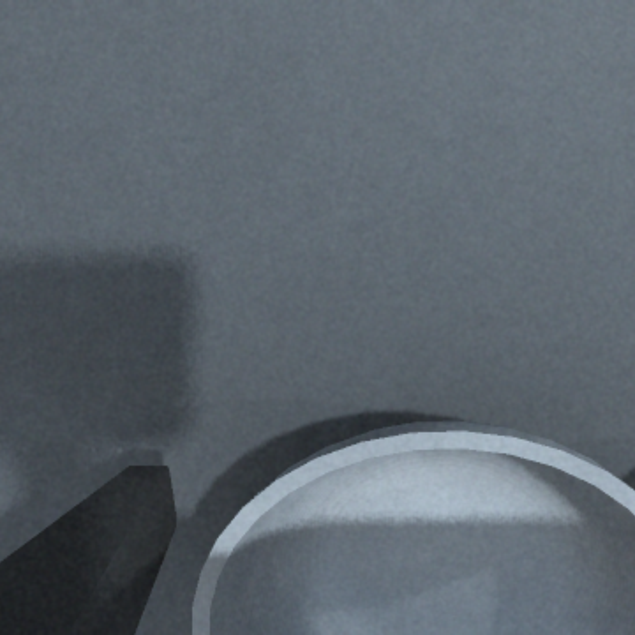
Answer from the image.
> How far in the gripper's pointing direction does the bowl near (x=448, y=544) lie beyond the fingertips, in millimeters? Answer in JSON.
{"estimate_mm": 10}
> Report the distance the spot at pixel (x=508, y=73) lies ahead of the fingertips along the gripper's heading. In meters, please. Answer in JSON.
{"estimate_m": 0.013}
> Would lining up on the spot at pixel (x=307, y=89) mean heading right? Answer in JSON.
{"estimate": false}
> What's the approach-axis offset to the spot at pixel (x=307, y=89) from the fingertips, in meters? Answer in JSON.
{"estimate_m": 0.015}
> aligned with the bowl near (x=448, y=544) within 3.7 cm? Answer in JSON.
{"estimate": true}
